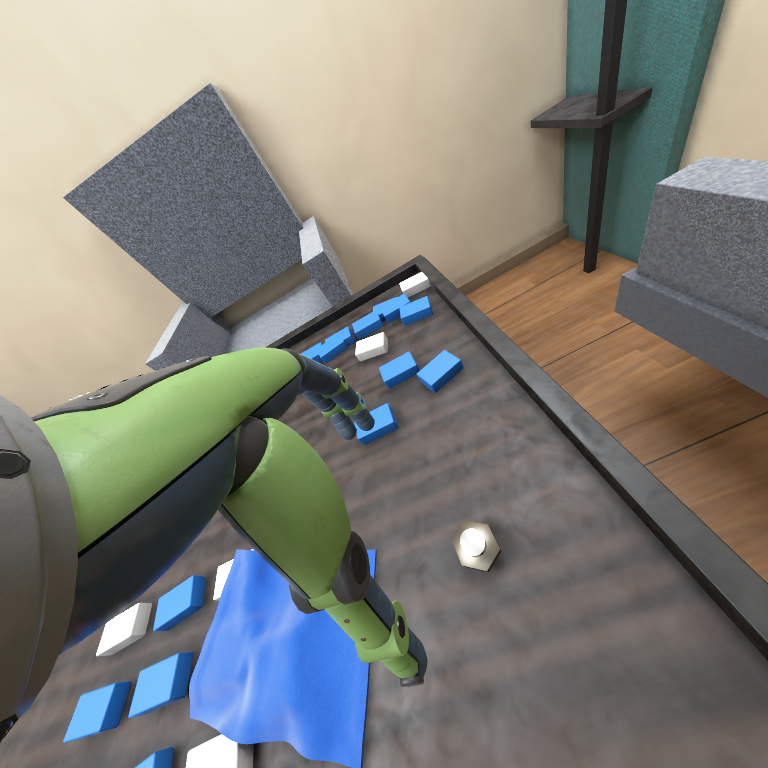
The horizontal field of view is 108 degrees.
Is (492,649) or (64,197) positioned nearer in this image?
(492,649)

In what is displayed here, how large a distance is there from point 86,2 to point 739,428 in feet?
7.94

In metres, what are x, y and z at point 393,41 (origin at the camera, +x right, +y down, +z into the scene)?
(0.036, -1.314, 1.066)

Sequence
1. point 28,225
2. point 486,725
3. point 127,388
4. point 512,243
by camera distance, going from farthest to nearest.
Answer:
point 512,243, point 28,225, point 486,725, point 127,388

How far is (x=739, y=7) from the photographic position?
2.582 feet

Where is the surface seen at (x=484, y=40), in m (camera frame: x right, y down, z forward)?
(0.406, -1.389, 1.124)

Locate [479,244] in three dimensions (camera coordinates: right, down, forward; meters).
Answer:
(0.579, -0.846, 1.685)

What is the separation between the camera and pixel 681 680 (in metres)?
0.24

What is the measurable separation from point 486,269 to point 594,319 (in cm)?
71.2

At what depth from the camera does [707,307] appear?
1.987 feet

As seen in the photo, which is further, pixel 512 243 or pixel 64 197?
pixel 512 243

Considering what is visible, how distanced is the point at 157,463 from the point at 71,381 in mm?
2377

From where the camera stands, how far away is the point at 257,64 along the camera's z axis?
1.02m

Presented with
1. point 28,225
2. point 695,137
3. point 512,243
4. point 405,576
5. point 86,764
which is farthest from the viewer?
point 512,243

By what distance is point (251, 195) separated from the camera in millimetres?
1171

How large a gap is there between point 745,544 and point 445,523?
94.5 cm

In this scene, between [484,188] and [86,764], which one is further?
[484,188]

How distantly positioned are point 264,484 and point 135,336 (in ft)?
6.62

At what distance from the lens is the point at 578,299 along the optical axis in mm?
1423

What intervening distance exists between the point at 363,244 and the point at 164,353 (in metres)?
1.08

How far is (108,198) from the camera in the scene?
42.16 inches

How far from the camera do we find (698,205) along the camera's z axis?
536 millimetres

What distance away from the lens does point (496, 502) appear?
0.38 m
